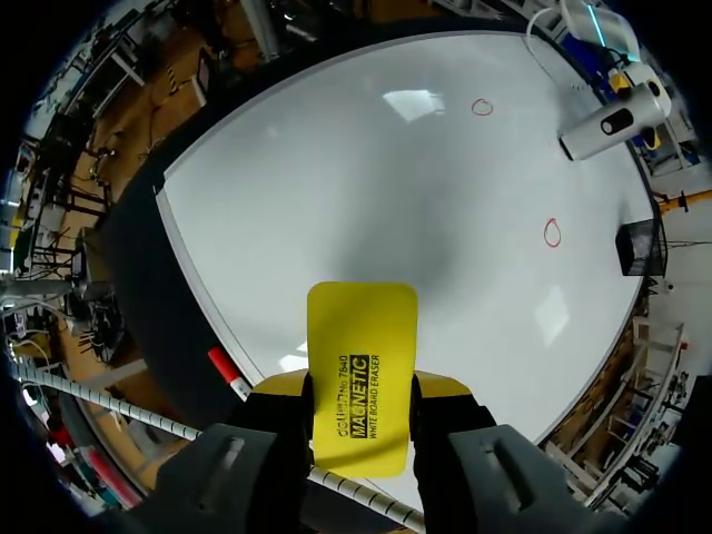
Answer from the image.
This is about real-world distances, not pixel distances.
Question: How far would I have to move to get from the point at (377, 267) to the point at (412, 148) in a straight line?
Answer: about 4.7in

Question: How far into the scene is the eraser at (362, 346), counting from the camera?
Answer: about 3.8in

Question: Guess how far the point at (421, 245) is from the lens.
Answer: about 7.7in

